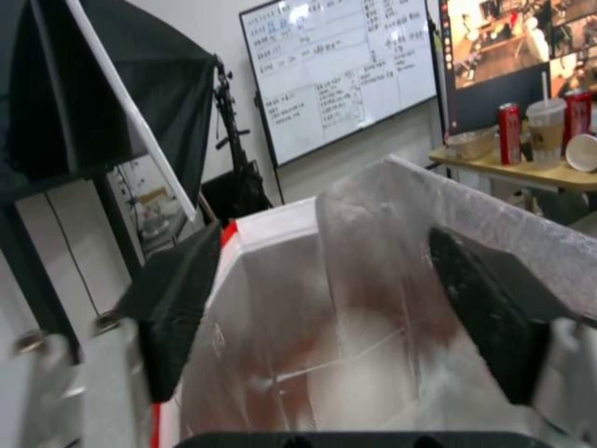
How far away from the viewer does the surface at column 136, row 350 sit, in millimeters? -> 77
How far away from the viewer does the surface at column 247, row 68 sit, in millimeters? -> 2321
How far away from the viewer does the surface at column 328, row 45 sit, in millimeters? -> 2234
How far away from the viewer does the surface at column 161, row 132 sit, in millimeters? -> 1052
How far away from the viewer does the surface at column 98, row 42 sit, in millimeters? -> 890
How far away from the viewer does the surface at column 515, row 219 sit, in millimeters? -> 229
